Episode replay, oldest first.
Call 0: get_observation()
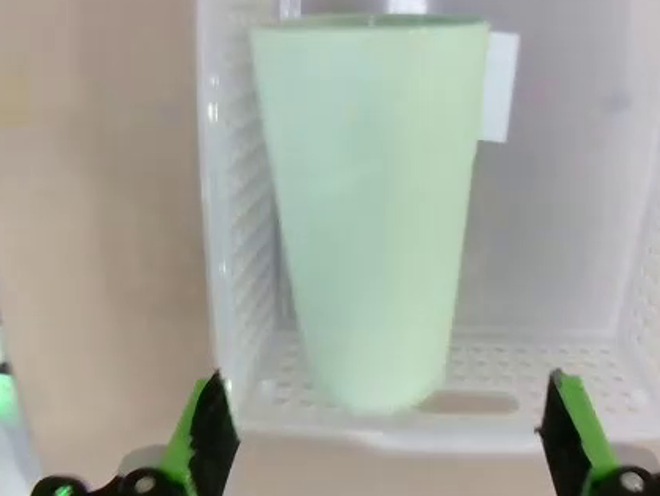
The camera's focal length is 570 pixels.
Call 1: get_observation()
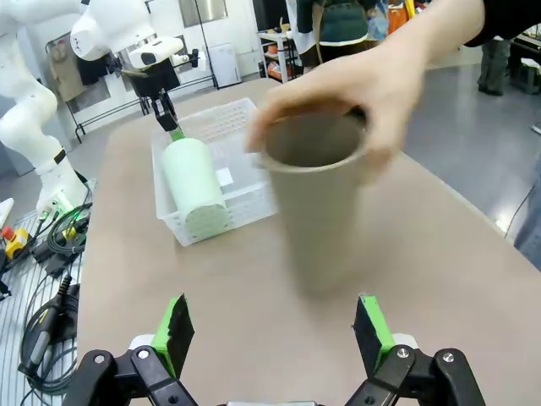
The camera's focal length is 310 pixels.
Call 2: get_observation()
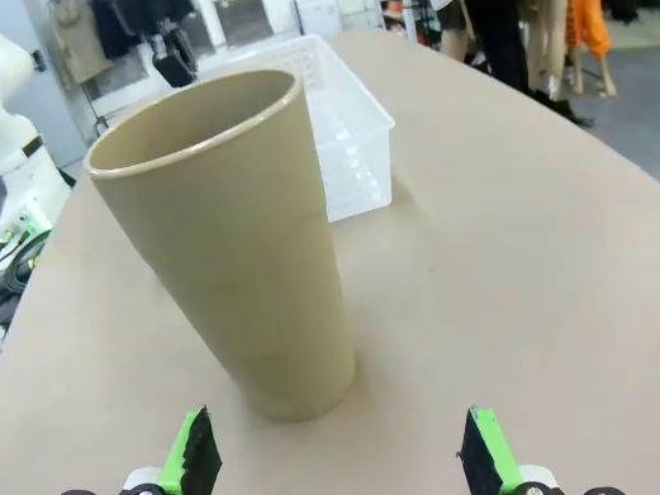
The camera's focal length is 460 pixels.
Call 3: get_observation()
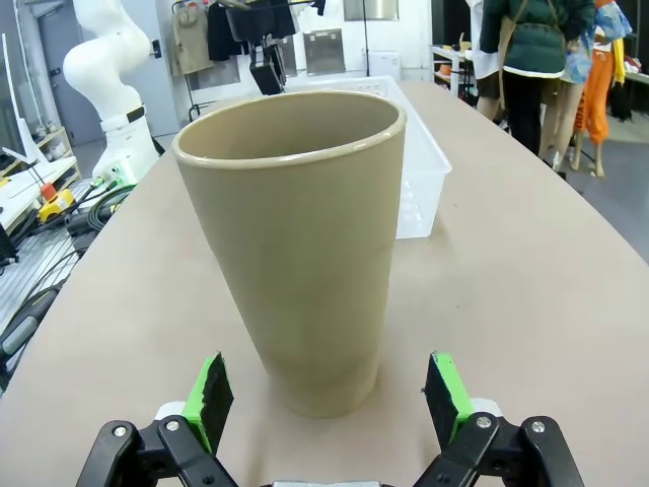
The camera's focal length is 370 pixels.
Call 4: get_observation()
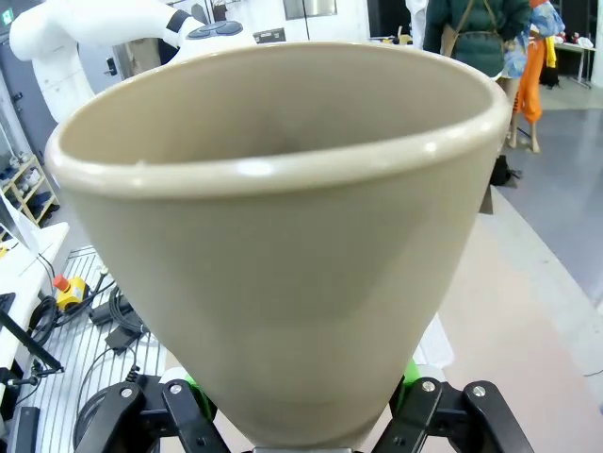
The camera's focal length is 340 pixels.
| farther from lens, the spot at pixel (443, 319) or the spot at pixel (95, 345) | The spot at pixel (95, 345) |
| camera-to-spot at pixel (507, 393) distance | 36.2 centimeters |
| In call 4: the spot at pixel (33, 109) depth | 310.1 centimeters |
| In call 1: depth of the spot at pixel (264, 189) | 41.5 centimeters |
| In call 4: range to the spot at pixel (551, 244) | 155.1 centimeters |
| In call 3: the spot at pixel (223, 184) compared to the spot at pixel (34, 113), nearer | The spot at pixel (223, 184) |
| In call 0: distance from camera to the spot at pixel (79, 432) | 34.5 centimeters |
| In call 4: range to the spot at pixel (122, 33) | 42.8 centimeters |
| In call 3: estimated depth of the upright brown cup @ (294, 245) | 11.2 centimeters |
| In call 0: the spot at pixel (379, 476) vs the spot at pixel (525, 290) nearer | The spot at pixel (525, 290) |
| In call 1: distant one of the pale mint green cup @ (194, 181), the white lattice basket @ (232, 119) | The white lattice basket |
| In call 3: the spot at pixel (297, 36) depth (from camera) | 330.0 centimeters |
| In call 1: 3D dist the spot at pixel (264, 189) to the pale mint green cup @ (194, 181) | 10.0 centimeters |
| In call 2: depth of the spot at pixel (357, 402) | 23.0 centimeters |
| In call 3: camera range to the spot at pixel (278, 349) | 15.5 centimeters |
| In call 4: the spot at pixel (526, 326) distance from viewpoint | 42.7 centimeters |
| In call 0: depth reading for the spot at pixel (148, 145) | 27.8 centimeters |
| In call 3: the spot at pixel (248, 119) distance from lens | 15.6 centimeters |
